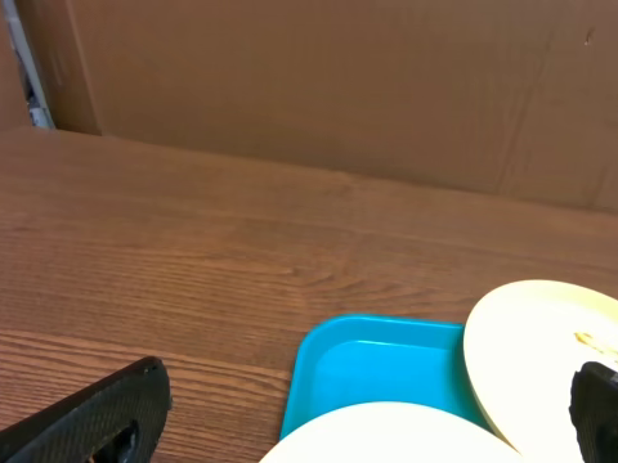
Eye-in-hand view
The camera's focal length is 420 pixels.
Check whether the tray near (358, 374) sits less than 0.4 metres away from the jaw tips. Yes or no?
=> yes
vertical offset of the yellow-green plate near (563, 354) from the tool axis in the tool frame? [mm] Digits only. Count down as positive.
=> 154
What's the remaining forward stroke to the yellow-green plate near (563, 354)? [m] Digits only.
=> 0.177
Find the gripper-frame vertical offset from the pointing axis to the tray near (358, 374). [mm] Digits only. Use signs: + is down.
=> 152
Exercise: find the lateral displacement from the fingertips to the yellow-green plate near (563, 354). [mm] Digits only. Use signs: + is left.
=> -149
